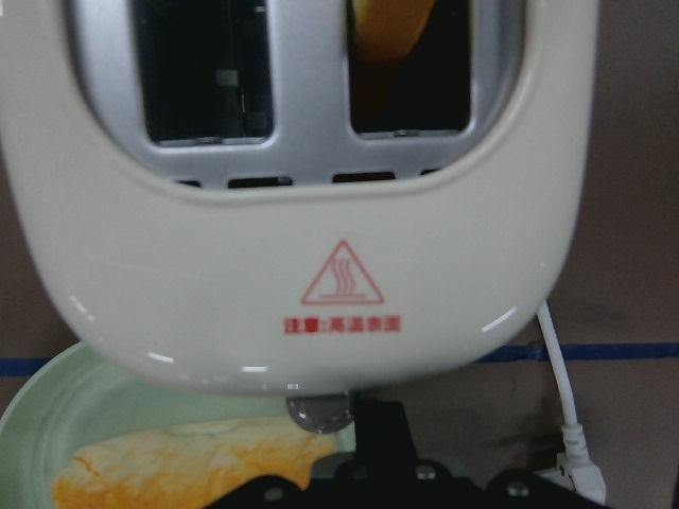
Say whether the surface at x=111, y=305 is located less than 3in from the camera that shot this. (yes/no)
no
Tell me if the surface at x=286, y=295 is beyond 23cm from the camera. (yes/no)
no
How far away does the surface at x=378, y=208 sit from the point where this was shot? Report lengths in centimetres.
10.3
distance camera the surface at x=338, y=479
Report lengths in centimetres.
11.2
